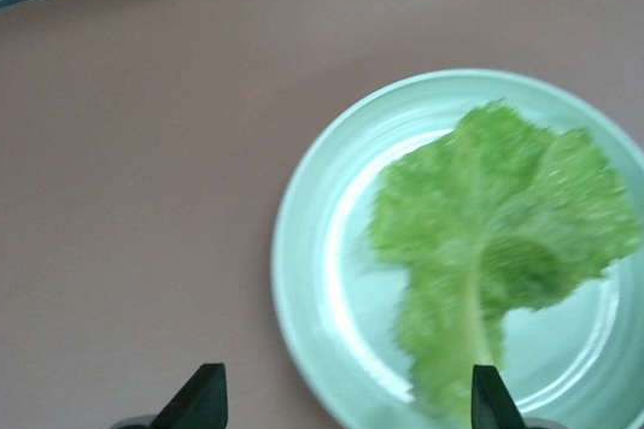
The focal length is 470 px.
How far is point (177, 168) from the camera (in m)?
0.253
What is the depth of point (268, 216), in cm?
24.8
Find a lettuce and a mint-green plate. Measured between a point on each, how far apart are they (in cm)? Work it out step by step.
Lettuce: pixel (508, 237), depth ≈ 22.4 cm
Mint-green plate: pixel (315, 287), depth ≈ 22.5 cm
Gap in the image plane ≈ 9.6 cm
Depth gap = 22.5 - 22.4 = 0.1 cm
Distance = √(gap in the image plane² + depth gap²) = √(9.6² + 0.1²) = 9.6 cm
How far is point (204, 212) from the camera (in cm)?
24.7
